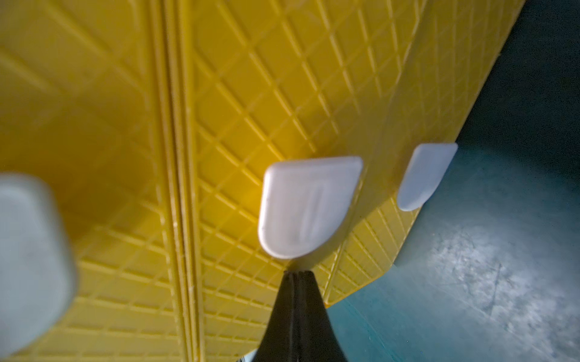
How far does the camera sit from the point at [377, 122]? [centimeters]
I'd estimate 8.1 cm.
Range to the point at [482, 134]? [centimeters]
The camera is 11.5 cm from the point at [482, 134].
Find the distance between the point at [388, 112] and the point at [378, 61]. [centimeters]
Somewhere around 2.1 cm.
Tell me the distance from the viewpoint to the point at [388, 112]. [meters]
Somewhere near 0.081 m.
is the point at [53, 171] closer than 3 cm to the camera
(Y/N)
N
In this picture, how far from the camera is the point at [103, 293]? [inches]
Maybe 2.5 in.
